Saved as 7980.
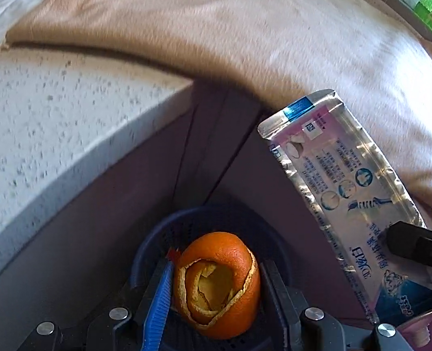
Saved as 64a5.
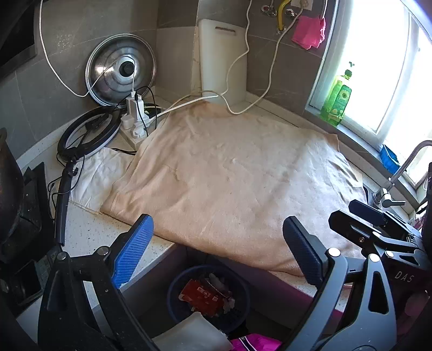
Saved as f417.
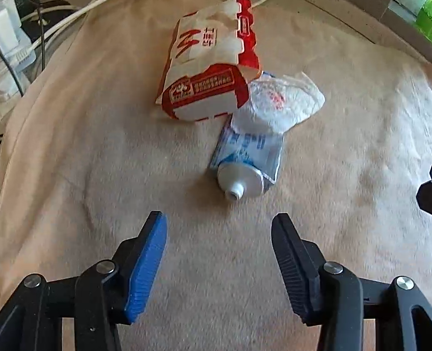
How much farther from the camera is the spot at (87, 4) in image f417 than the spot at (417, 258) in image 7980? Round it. 24cm
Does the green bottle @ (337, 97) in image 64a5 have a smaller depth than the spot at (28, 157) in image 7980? no
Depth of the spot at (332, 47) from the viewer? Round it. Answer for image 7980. 20cm
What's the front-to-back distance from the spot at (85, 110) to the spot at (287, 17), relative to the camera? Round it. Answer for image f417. 11cm
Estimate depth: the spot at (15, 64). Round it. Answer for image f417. 19cm
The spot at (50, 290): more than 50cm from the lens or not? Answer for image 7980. no
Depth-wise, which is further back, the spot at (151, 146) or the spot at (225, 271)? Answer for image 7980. the spot at (151, 146)
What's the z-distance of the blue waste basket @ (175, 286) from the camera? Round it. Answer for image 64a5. 43cm
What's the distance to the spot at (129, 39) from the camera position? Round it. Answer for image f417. 28cm
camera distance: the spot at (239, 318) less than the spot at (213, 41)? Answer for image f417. yes
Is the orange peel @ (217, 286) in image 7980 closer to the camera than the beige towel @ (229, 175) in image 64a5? yes
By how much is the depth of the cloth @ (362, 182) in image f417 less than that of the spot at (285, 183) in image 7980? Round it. 7cm
